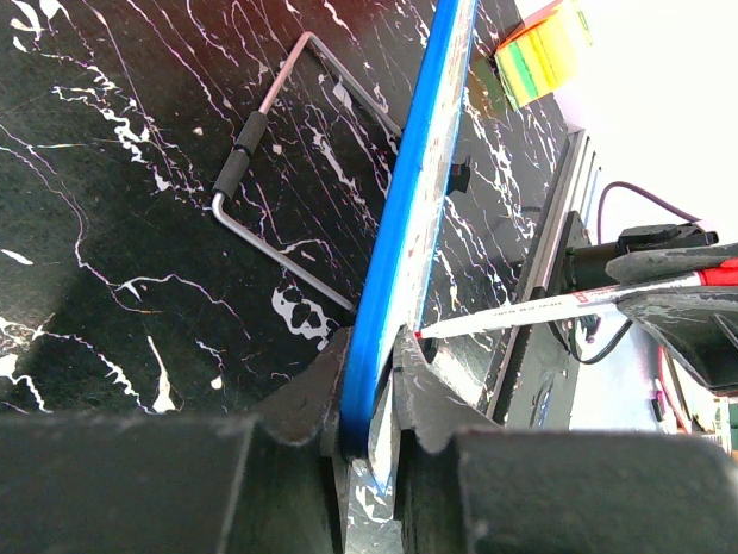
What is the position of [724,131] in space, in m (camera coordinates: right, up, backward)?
(0.523, 0.214, -0.671)

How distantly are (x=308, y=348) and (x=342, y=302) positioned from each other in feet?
0.126

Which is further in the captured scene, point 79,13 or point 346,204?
point 346,204

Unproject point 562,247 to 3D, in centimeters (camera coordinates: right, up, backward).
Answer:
(23.6, 3.6, -56.3)

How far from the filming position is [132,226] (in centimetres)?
20.4

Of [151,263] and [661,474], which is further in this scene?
[151,263]

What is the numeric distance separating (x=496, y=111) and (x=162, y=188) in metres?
0.405

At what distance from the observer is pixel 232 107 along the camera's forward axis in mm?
253

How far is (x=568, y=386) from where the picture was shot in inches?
20.58

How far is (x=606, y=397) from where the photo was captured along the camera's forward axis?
2.032 feet

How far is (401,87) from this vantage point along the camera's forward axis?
1.242 ft

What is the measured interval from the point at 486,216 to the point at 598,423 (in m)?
0.328

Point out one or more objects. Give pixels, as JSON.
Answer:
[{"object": "bent metal wire stand", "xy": [241, 155]}]

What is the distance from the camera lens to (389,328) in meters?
0.115

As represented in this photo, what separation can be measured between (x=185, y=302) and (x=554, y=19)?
51.4 centimetres

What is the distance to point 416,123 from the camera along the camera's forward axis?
0.380 feet

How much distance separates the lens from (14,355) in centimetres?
16.6

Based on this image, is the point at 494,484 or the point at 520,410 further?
the point at 520,410
